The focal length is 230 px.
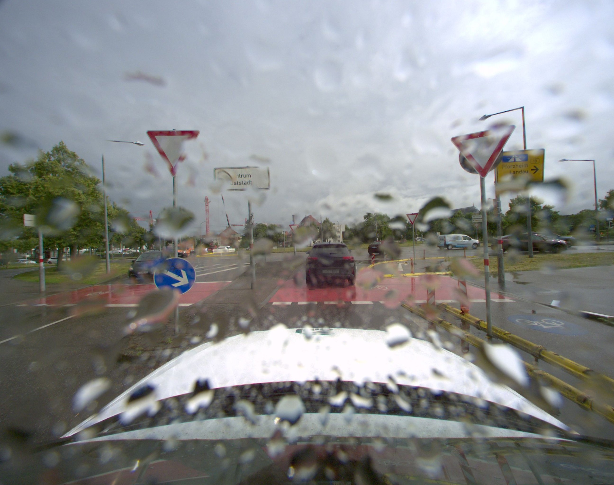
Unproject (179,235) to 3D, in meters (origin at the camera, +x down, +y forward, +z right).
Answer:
(-1.90, 74.24, -42.54)

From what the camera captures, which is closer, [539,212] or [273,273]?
[273,273]

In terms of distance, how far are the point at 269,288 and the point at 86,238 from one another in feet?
68.4

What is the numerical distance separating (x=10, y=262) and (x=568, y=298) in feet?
233

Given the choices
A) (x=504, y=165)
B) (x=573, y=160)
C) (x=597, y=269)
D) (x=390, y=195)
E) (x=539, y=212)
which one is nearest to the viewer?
(x=504, y=165)

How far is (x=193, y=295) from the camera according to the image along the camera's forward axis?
12.7 feet

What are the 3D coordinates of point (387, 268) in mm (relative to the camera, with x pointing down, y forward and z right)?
(1952, 16678, 5516)

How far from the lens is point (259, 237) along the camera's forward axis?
26.4 ft

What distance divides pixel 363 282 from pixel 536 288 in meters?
4.90

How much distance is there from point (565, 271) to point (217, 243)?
1325 cm

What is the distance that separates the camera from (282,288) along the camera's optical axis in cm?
782

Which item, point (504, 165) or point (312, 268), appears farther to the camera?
point (312, 268)

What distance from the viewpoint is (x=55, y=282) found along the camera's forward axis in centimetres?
1371

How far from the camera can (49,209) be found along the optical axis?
68.5 ft

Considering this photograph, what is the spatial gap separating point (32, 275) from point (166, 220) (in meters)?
58.5

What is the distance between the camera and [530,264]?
11.8m

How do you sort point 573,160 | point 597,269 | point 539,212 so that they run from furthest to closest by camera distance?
point 539,212
point 597,269
point 573,160

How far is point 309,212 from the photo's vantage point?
18.2m

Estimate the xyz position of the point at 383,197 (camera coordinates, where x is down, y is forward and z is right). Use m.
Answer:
(-2.88, 15.29, 4.83)

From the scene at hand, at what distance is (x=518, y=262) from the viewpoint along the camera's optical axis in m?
12.5

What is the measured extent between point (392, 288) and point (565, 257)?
1384 centimetres

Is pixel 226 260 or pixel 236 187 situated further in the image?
pixel 236 187

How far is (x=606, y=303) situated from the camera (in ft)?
16.4
